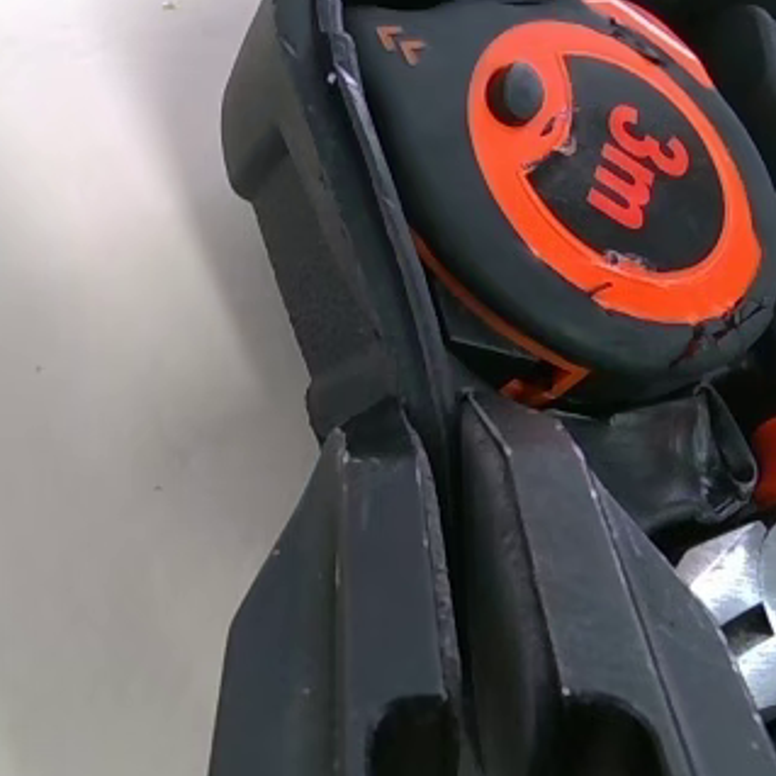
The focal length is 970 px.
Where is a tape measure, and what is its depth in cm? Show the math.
Location: (587, 193)
Opposite edges: (520, 6), (656, 392)
Span in the image = sqrt((656 - 520)^2 + (392 - 6)^2) = 409 px
True span ≈ 5.2 cm
Distance from the camera = focal length * true span / span in the image = 970 * 5.2 / 409 = 12.3 cm
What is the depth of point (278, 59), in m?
0.102
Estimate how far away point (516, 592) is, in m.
0.067
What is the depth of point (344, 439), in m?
0.087
